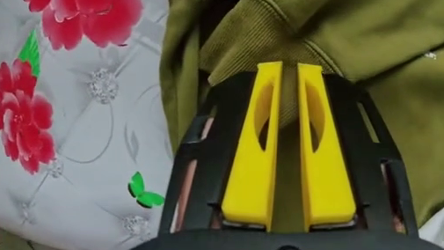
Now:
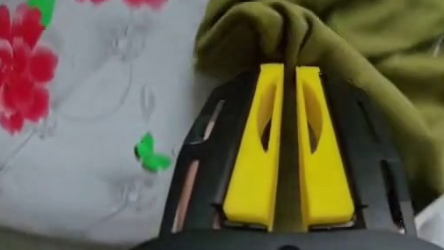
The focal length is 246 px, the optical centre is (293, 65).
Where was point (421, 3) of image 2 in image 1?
out of view
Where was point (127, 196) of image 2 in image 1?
[131, 228]
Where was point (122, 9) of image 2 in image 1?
[93, 51]
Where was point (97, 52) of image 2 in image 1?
[80, 97]
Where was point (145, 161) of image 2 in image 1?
[139, 198]
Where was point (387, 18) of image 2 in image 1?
[408, 7]
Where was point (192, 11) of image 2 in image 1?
[157, 43]
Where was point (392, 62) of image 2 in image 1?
[421, 66]
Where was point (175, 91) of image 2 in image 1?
[154, 130]
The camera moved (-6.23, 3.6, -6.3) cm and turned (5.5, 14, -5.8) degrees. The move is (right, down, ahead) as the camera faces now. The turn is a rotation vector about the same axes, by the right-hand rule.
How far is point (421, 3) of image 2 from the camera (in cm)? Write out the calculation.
Match in image 1: out of view, so can't triangulate
Depth by eye ≈ 31.9 cm
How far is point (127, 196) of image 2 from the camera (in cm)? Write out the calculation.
Match in image 1: (131, 228)
Lens distortion: too large to triangulate
Depth by eye ≈ 18.7 cm
